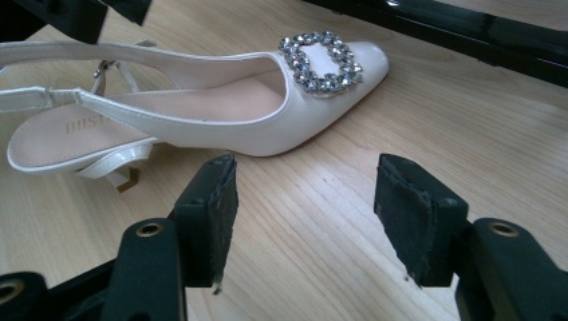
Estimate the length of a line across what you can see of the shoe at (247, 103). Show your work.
Actual size ≈ 19.6 cm
Edge pixels: (47, 110), (359, 100)
Apparent size = √((359 - 47)² + (110 - 100)²) = 312 px
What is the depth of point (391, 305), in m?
0.14
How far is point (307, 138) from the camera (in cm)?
19.4
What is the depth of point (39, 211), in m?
0.23
